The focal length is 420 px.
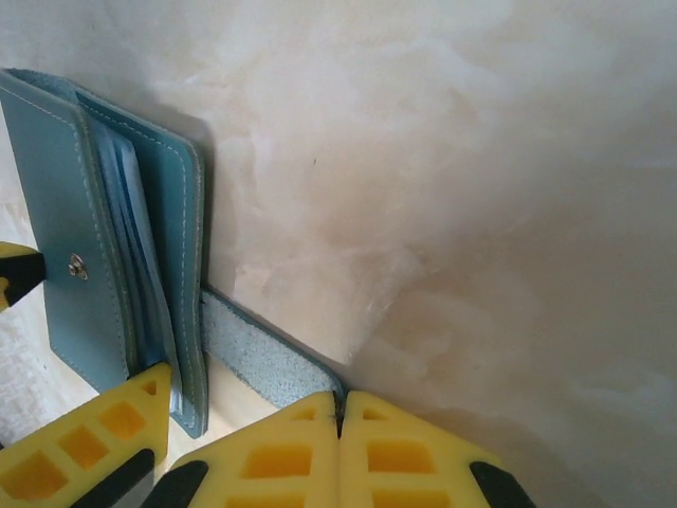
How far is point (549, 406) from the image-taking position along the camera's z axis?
0.07 meters

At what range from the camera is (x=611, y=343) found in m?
0.06

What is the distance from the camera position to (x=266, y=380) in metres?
0.11

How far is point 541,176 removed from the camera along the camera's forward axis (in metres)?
0.06

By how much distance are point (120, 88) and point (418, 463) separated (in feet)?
0.40

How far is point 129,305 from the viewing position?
0.12 meters

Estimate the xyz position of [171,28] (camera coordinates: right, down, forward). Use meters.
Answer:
(-0.039, -0.054, 0.096)

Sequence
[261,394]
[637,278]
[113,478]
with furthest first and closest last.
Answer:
[261,394], [113,478], [637,278]

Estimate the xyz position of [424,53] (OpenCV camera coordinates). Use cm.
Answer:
(1.3, -3.2, 6.4)

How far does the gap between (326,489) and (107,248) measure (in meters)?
0.09

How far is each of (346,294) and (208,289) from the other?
49mm

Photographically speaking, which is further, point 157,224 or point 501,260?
point 157,224

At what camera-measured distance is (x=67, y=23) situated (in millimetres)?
122

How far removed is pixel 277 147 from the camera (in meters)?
0.09

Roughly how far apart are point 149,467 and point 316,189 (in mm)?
80

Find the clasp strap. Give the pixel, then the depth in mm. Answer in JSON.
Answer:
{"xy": [264, 359], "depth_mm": 111}

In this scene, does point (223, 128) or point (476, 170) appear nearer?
point (476, 170)

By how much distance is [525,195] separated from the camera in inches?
2.42
